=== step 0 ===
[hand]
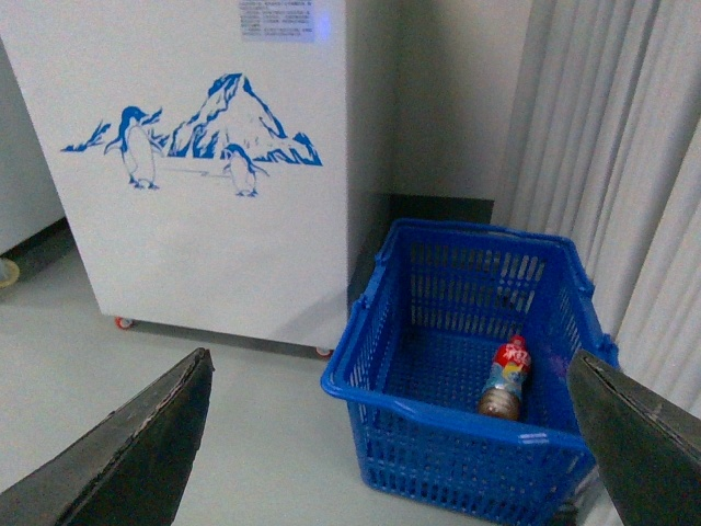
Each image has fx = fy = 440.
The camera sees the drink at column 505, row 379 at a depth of 28 inches.
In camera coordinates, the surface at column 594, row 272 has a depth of 24 inches.
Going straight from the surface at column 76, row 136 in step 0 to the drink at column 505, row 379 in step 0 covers 30 inches.
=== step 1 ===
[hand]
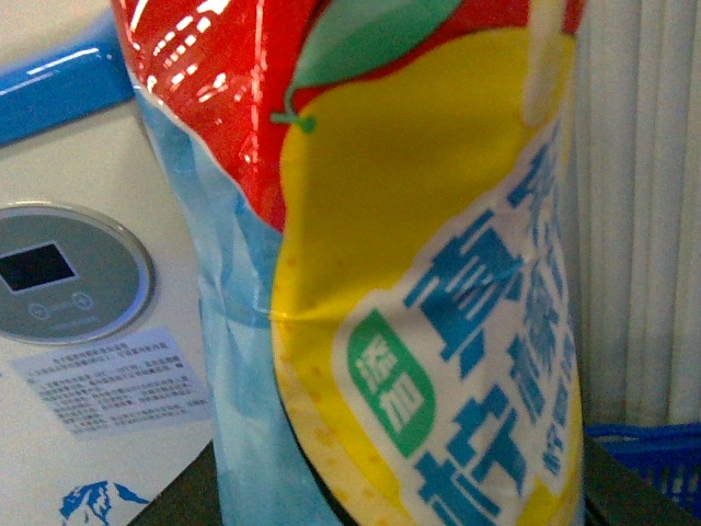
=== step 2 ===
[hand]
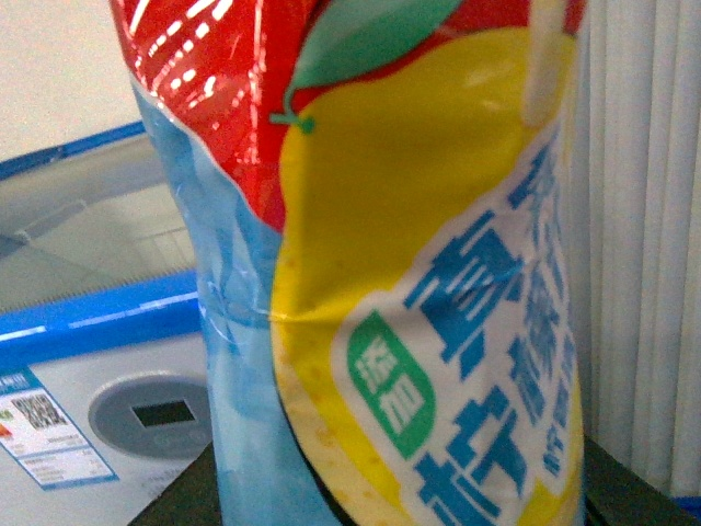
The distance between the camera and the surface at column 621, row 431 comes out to 23 inches.
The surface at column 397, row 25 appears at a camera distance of 2 inches.
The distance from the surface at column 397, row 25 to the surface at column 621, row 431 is 28 inches.
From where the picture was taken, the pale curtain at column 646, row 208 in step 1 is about 18 inches away.
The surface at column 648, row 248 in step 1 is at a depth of 18 inches.
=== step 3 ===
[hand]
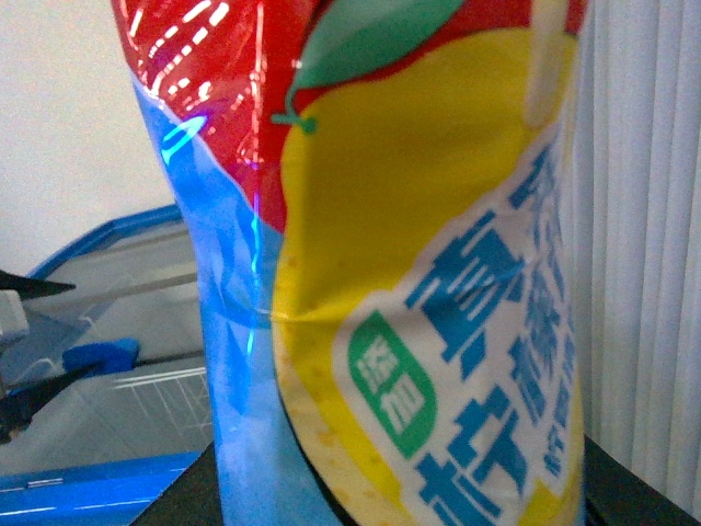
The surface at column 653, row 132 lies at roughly 17 inches from the camera.
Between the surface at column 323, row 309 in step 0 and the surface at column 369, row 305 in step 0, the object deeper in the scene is the surface at column 323, row 309 in step 0.
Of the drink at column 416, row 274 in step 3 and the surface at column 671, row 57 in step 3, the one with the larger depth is the surface at column 671, row 57 in step 3.
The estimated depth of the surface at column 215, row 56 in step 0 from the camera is 22 inches.
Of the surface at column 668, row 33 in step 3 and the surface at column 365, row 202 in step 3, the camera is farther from the surface at column 668, row 33 in step 3.
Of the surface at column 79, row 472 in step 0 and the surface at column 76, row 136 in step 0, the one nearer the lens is the surface at column 79, row 472 in step 0.
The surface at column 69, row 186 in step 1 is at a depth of 6 inches.
